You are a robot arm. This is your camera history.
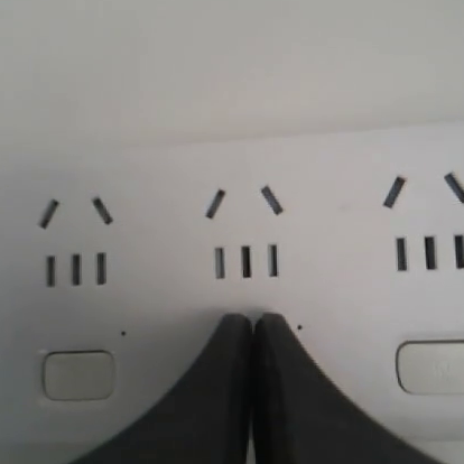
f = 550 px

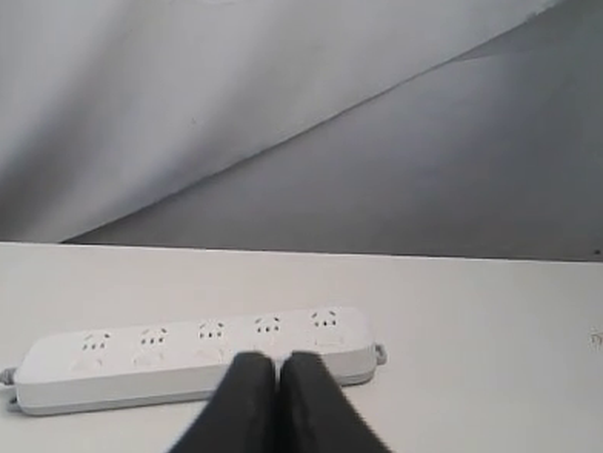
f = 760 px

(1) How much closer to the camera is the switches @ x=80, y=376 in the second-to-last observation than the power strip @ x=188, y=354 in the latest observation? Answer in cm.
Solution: 40.0 cm
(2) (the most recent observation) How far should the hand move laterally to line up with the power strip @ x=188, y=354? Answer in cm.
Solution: left by 5.2 cm
